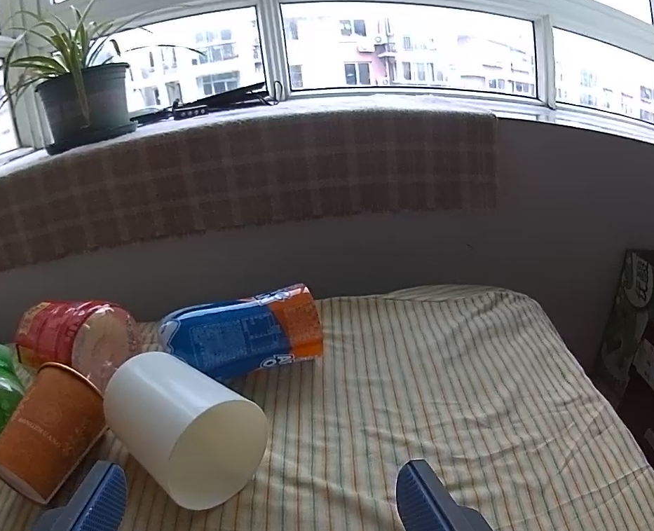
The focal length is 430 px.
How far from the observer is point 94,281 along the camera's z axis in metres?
0.50

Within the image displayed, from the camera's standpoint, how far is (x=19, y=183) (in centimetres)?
43.7

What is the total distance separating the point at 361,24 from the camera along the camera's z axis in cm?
112.1

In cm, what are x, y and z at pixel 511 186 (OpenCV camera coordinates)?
(24.6, -11.3, 53.5)

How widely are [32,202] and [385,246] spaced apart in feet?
1.48

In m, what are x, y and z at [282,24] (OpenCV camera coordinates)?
(-0.095, -0.691, 1.083)

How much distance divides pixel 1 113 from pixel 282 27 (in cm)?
80.9

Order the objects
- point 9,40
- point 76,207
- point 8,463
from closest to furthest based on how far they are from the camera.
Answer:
point 8,463
point 76,207
point 9,40

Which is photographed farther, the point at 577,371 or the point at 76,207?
the point at 76,207

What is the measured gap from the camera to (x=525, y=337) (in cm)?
37.0

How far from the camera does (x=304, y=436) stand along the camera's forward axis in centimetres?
27.6

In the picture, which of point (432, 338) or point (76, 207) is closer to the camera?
point (432, 338)

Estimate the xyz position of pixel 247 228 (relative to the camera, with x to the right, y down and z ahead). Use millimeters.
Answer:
(-94, -46, 510)

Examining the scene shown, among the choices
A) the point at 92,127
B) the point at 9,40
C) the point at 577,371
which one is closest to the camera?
the point at 577,371

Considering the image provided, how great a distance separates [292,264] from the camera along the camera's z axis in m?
0.53

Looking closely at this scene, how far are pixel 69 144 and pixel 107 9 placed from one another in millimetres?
751

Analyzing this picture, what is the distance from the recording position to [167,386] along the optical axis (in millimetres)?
222

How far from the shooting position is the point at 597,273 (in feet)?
2.02

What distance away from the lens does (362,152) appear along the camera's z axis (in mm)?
495

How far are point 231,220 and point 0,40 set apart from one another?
3.153ft

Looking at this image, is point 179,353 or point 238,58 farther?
point 238,58

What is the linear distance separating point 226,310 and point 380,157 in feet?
0.93

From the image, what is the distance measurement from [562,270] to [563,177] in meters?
0.14
